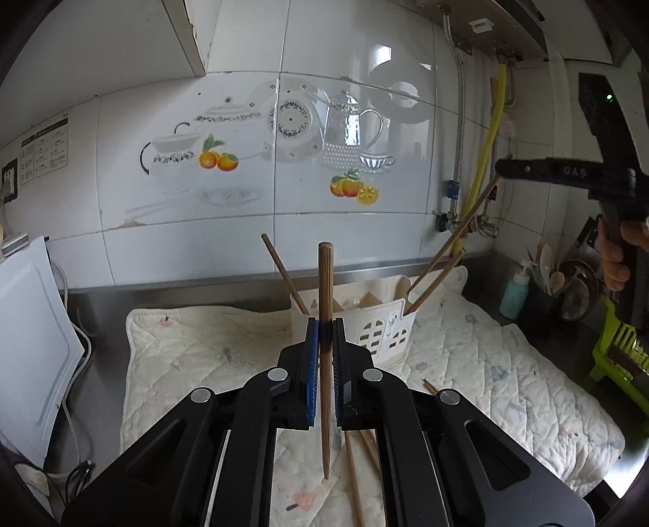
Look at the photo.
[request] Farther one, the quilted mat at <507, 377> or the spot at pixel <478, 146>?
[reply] The spot at pixel <478, 146>, by depth.
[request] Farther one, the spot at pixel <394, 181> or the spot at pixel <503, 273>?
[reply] The spot at pixel <503, 273>, by depth.
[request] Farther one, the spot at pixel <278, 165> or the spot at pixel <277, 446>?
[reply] The spot at pixel <278, 165>, by depth.
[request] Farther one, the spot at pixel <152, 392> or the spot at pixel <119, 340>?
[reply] The spot at pixel <119, 340>, by depth.
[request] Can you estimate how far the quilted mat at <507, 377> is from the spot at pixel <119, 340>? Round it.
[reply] Around 77 cm.
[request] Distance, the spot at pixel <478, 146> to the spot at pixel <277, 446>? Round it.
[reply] Looks like 75 cm.
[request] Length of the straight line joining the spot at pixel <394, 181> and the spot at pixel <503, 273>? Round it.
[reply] About 47 cm, straight-line.
